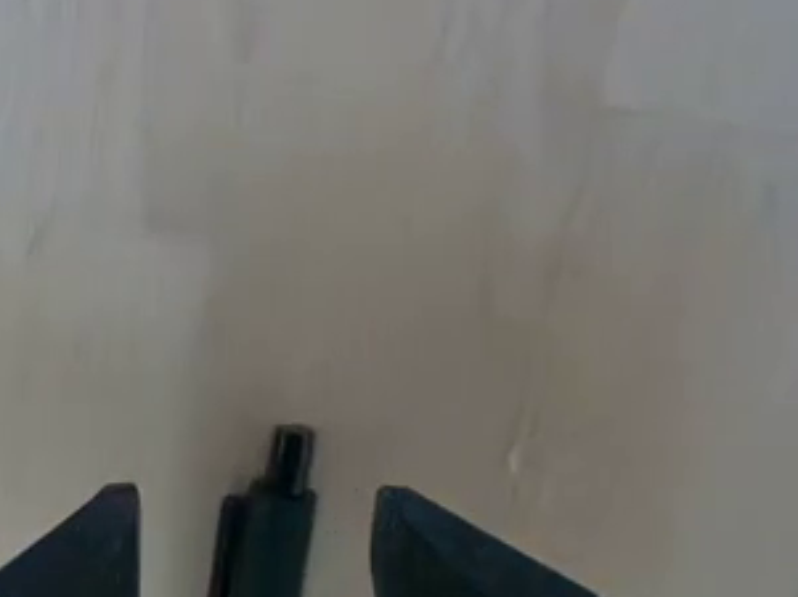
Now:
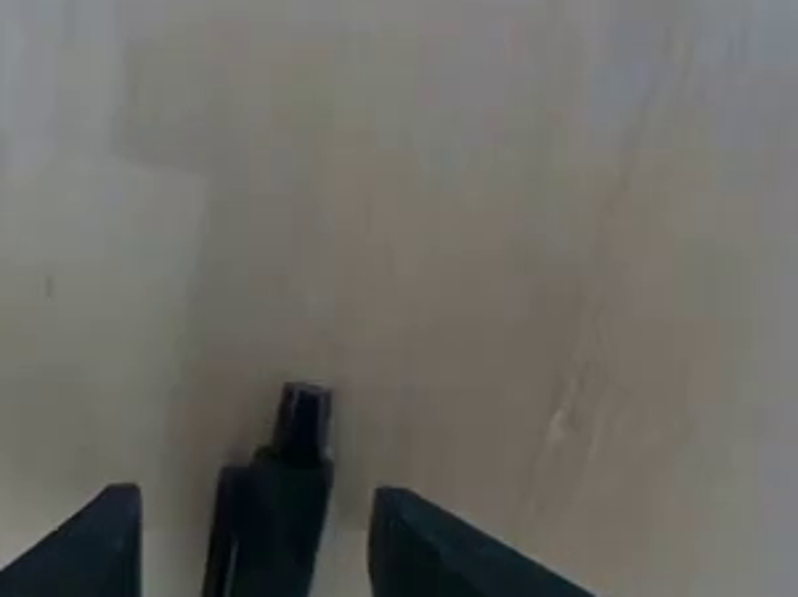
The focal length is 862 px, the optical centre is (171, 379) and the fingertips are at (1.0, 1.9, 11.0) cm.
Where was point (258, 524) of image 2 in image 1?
[254, 545]
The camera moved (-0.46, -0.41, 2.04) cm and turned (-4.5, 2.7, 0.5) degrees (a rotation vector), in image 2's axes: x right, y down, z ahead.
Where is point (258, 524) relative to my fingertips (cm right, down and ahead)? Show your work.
Match in image 1: (254, 545)
Lens distortion: small
Corrected for the turn = (254, 545) rotated by (4.5, -2.7, -0.5) degrees = (214, 475)
Parallax in y = 475 - 524 = -49 px
Pixels from centre = 475 - 379 = 96 px
Depth = (focal length × move down - pixels from centre × move ahead) / parallax = (862 × (-0.41) - 96 × 2.04) / (-49) = (-353.42 - 195.84) / (-49) = -549.26 / (-49) = 11.2 cm
Right of the camera = (x - centre x) × depth / focal length = (258 - 171) × 11.2 / 862 = 1.1 cm
Down from the camera = (y - centre y) × depth / focal length = (524 - 379) × 11.2 / 862 = 1.9 cm
Offset = (right, down, depth) - fingertips = (1.1, 1.9, 11.2) - (1.0, 1.9, 11.0) = (0.1, 0.0, 0.2) cm
Is that point where the fingertips would close? yes
